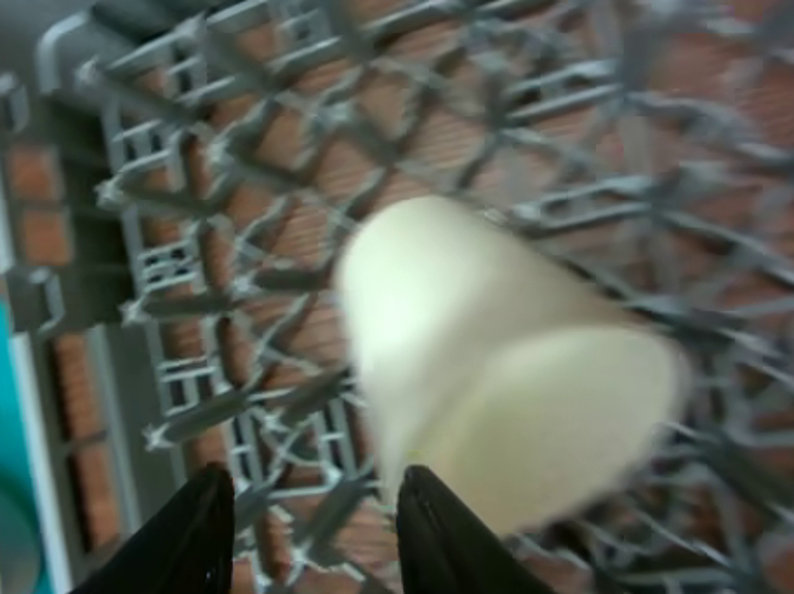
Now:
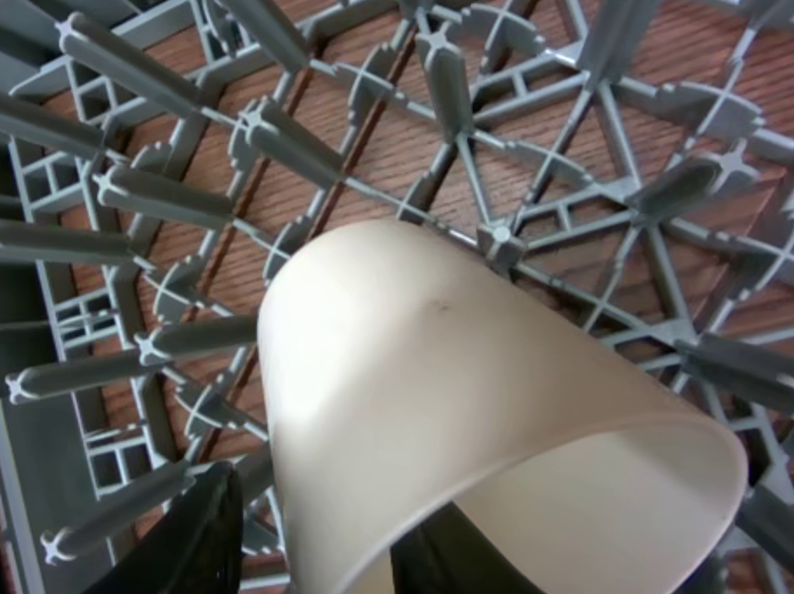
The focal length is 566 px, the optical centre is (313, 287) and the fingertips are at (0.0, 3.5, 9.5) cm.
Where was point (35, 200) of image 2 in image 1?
[129, 161]
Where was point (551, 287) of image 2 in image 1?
[568, 261]
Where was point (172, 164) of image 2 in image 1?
[254, 138]
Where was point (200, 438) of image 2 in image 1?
[262, 370]
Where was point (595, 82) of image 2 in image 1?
[619, 93]
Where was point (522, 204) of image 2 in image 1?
[546, 190]
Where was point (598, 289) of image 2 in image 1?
[604, 265]
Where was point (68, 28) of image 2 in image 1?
[199, 22]
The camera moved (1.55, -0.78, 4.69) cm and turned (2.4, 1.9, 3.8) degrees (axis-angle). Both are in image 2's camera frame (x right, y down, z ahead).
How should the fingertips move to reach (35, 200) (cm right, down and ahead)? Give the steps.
Match in image 1: (129, 161)
Lens distortion: small
With the camera's turn undone = (129, 161) rotated by (-2.4, -1.9, -3.8) degrees = (102, 197)
Disparity in x = 102 - 35 = 67 px
Pixels from centre = 102 - 313 = -211 px
Depth = (focal length * move right - pixels from centre * move ahead) / disparity = (566 * 1.55 - (-211) * 4.69) / 67 = (877.3 - (-989.59)) / 67 = 1866.89 / 67 = 27.9 cm
Right of the camera = (x - centre x) * depth / focal length = (35 - 313) * 27.9 / 566 = -13.7 cm
Down from the camera = (y - centre y) * depth / focal length = (200 - 287) * 27.9 / 566 = -4.3 cm
From the fingertips = (right, down, depth) - fingertips = (-13.7, -4.3, 27.9) - (0.0, 3.5, 9.5) = (-13.7, -7.8, 18.4) cm
Would closing now pinch that exact spot? no
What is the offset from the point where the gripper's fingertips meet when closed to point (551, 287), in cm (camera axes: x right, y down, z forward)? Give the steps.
Match in image 1: (568, 261)
Lens distortion: small
With the camera's turn undone = (568, 261) rotated by (-2.4, -1.9, -3.8) degrees = (544, 269)
Disparity in y = 269 - 287 = -18 px
Pixels from centre = 269 - 287 = -18 px
Depth = (focal length * move down - pixels from centre * move ahead) / disparity = (566 * (-0.78) - (-18) * 4.69) / (-18) = (-441.48 - (-84.42)) / (-18) = -357.06 / (-18) = 19.8 cm
Right of the camera = (x - centre x) * depth / focal length = (551 - 313) * 19.8 / 566 = 8.3 cm
Down from the camera = (y - centre y) * depth / focal length = (287 - 287) * 19.8 / 566 = 0.0 cm
From the fingertips = (right, down, depth) - fingertips = (8.3, 0.0, 19.8) - (0.0, 3.5, 9.5) = (8.3, -3.5, 10.3) cm
Would closing now pinch that exact spot? no
